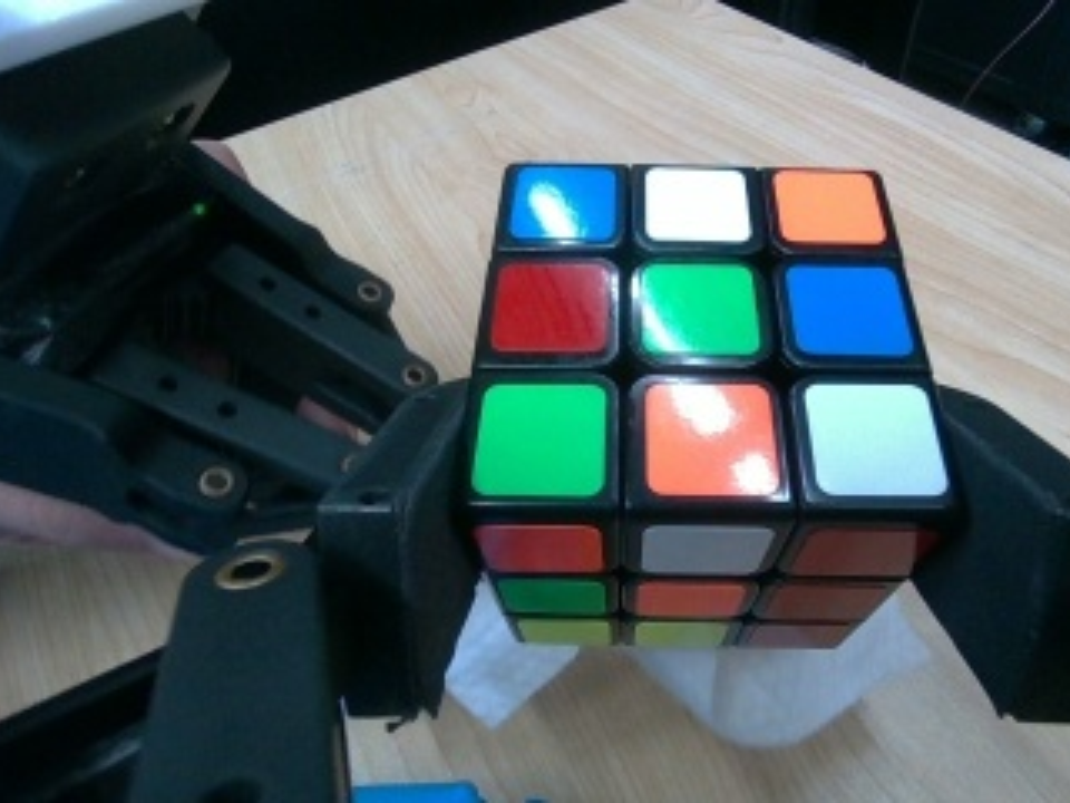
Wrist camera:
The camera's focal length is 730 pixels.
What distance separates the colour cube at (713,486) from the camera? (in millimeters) 71 millimeters
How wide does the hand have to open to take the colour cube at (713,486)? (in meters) 0.049 meters
